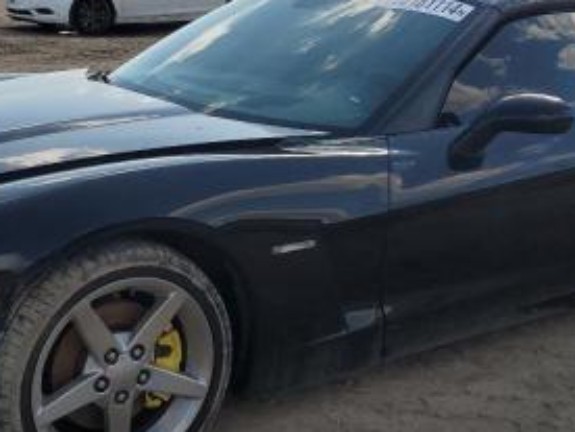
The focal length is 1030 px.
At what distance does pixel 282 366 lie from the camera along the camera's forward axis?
3065 mm

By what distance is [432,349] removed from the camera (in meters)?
3.77

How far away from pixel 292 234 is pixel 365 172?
328 mm

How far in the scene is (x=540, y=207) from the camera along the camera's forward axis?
3.55 metres

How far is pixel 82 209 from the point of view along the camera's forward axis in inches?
103

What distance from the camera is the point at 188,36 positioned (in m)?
4.13

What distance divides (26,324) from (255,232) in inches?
28.0

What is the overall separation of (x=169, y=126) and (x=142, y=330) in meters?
0.71

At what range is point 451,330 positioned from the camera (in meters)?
3.47

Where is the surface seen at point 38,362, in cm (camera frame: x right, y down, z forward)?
(-63, 37, 258)

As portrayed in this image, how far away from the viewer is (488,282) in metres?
3.48

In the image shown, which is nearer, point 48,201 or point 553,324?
point 48,201

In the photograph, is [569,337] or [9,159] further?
[569,337]

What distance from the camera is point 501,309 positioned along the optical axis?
358 cm

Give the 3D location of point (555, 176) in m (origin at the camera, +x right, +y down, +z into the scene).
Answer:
(0.90, -0.13, 3.58)

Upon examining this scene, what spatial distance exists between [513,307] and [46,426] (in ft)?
5.66

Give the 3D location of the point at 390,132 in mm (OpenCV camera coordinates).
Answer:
(319, -260, 3252)

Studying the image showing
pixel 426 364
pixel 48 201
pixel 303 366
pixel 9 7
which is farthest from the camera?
pixel 9 7

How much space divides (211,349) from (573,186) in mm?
1492

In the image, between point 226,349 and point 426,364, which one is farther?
point 426,364

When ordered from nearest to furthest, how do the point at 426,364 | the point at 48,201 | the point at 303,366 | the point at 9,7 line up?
the point at 48,201 → the point at 303,366 → the point at 426,364 → the point at 9,7

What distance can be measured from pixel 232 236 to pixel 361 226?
0.44m

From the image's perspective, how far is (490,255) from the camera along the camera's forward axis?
3446 millimetres
